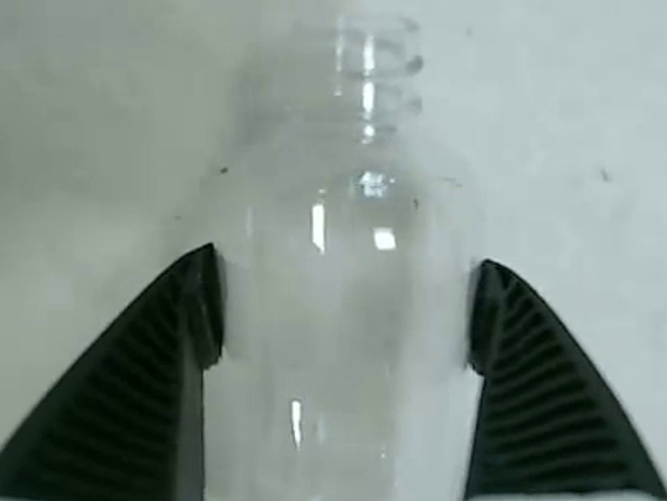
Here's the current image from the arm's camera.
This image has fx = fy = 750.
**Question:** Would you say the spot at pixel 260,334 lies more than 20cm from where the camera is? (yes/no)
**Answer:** no

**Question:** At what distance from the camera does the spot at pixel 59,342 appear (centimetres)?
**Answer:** roughly 14.9cm

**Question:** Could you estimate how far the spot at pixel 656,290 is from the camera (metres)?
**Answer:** roughly 0.148m

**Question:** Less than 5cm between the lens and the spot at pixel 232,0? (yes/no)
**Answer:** no

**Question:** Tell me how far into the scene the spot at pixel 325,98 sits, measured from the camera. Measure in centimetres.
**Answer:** roughly 13.1cm

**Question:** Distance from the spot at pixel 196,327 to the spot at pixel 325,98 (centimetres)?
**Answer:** roughly 4.5cm

